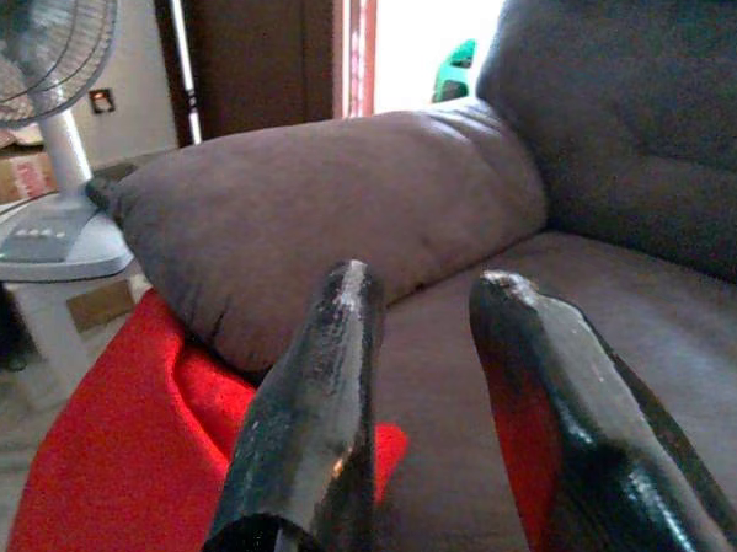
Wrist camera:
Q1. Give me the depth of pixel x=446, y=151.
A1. 63.1cm

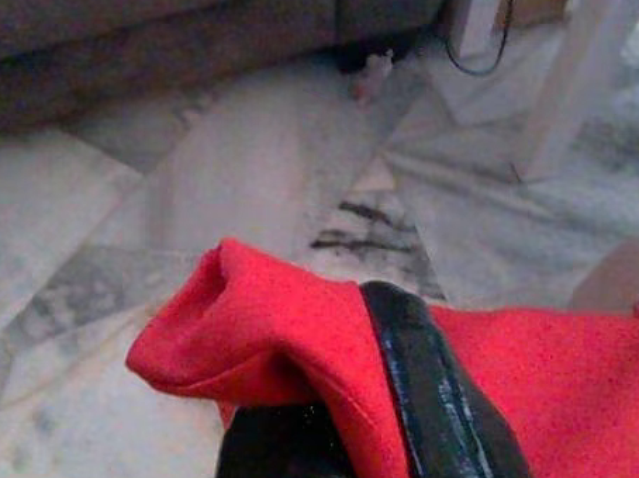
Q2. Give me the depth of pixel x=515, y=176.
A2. 89.0cm

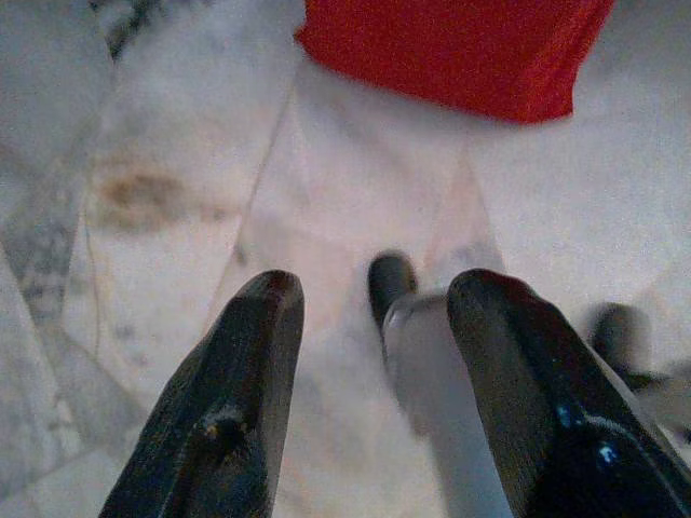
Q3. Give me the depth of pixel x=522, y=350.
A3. 6.8cm

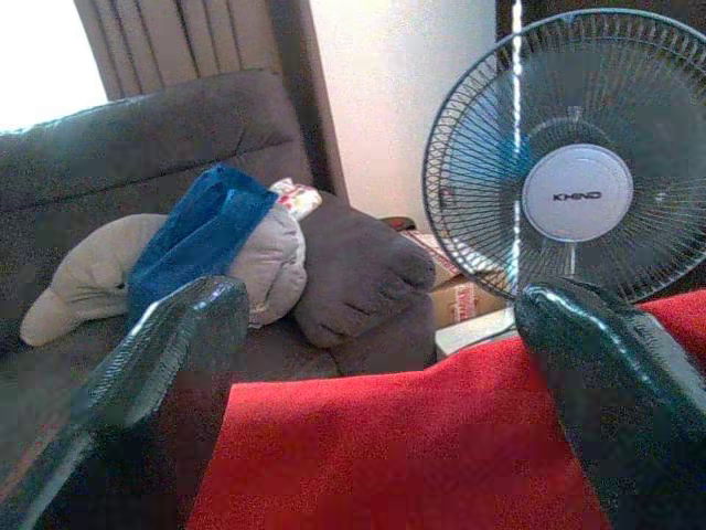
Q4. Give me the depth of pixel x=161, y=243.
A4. 89.0cm

